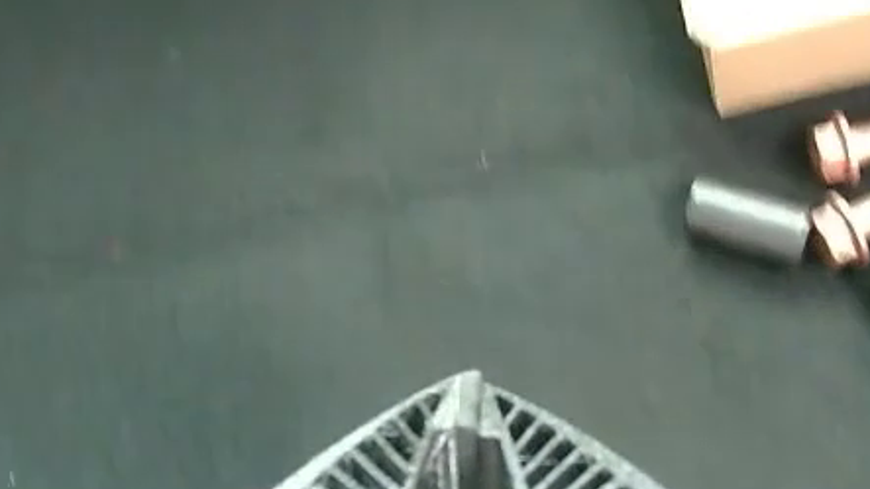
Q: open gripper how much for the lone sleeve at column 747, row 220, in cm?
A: 1.8 centimeters
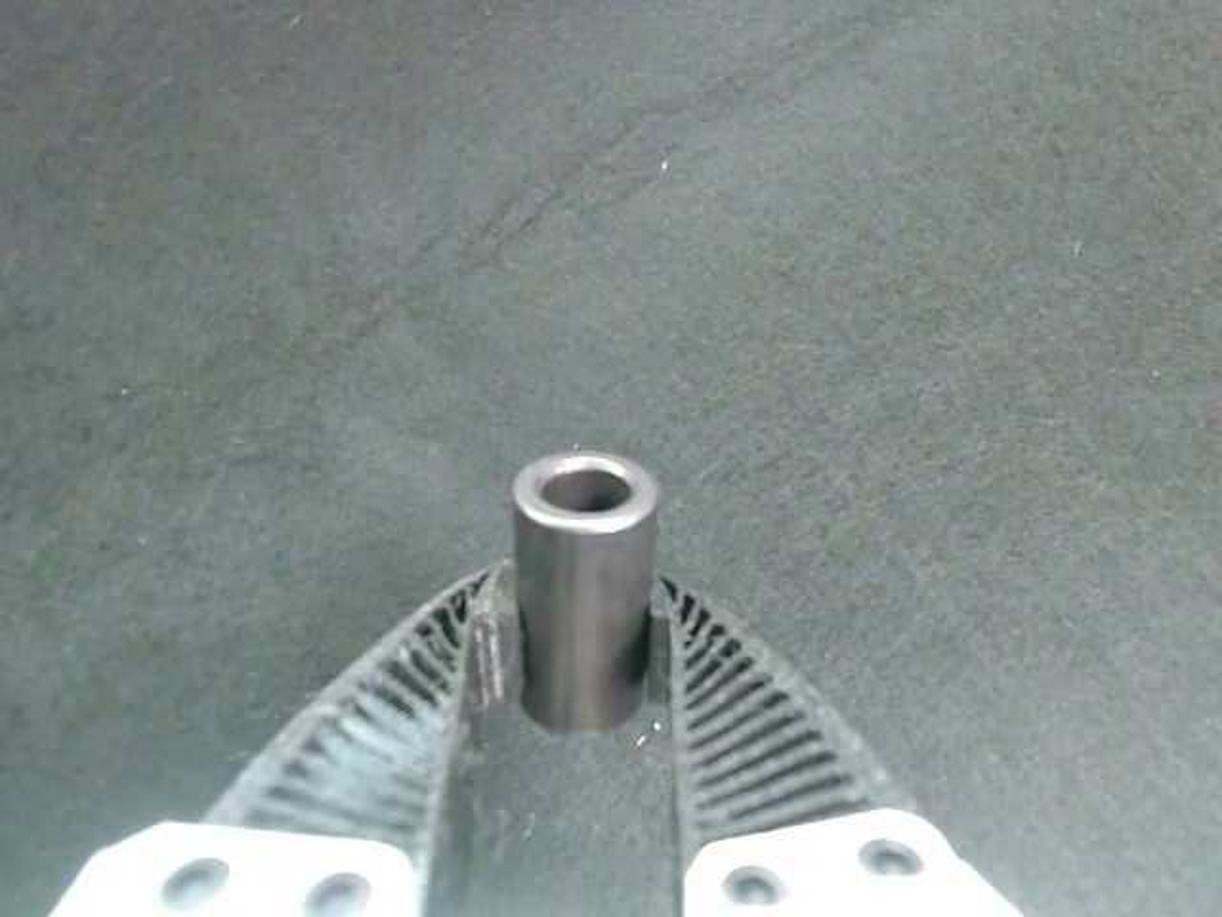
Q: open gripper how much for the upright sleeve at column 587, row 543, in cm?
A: 1.8 centimeters
